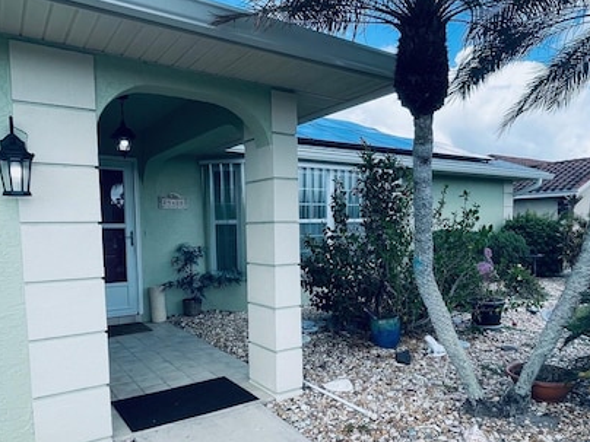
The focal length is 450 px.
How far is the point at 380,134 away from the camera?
11746 millimetres

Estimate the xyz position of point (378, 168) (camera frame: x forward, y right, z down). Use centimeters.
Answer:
(576, 109, -66)

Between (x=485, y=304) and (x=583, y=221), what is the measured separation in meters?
7.72

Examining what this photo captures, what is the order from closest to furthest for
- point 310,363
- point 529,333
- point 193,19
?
point 193,19
point 310,363
point 529,333

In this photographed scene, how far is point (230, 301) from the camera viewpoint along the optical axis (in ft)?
25.9

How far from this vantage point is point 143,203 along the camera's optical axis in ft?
24.3

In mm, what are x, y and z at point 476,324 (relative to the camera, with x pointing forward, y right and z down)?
(6373, 2687, 1536)

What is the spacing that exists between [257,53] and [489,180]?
9.39 m

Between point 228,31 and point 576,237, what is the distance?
1137 centimetres

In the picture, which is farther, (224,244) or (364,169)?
(224,244)

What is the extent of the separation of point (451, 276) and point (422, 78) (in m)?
3.43

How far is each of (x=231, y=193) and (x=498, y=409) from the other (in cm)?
544

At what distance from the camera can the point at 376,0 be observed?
142 inches

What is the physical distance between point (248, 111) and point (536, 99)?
10.6 feet

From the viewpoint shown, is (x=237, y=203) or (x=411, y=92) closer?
(x=411, y=92)

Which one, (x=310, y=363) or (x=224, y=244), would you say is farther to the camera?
(x=224, y=244)

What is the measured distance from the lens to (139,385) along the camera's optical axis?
14.8 feet

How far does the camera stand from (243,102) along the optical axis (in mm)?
3933

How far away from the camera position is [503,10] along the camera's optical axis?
12.4 feet

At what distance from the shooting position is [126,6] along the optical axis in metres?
2.76

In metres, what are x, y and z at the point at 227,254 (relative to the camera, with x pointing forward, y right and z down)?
(7.90, -1.19, 0.61)

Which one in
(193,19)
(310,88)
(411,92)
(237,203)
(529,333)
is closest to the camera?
(193,19)

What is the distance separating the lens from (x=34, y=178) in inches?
119
